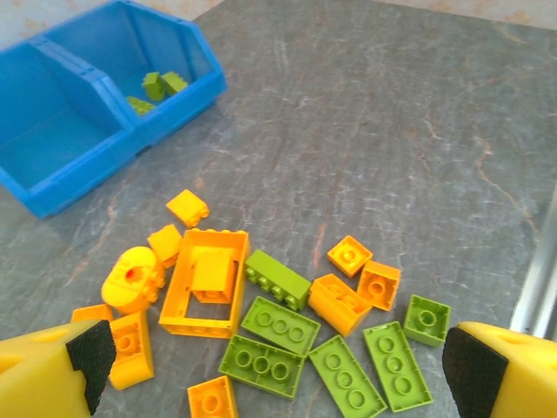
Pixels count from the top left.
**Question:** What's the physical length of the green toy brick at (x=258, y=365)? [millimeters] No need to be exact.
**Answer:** 64

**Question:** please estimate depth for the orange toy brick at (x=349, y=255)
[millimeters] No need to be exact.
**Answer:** 342

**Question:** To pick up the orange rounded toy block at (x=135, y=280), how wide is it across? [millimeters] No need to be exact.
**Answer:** 50

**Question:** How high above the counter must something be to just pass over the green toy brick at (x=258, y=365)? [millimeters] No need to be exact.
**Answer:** 24

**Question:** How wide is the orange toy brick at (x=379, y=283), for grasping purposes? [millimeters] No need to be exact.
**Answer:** 33

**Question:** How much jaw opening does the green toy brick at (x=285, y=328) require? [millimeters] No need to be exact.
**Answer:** 33

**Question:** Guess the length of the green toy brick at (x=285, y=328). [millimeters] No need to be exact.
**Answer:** 65

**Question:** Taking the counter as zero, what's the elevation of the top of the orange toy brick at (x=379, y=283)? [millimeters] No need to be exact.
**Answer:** 29

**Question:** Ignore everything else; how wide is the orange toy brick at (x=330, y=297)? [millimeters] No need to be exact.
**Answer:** 50

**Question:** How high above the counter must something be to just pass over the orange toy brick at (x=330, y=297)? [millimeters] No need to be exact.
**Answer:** 38

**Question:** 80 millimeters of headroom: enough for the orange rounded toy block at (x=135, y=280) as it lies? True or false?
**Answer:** True.

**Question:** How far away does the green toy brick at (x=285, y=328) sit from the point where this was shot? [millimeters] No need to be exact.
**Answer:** 300

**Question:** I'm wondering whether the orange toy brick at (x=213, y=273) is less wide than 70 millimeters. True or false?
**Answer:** True.

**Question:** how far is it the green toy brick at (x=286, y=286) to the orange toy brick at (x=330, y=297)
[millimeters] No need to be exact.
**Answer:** 40

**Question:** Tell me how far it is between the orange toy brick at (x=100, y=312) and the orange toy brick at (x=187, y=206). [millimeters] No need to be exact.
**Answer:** 140

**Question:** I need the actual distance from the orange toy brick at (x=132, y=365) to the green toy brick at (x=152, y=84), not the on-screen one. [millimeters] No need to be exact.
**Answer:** 411

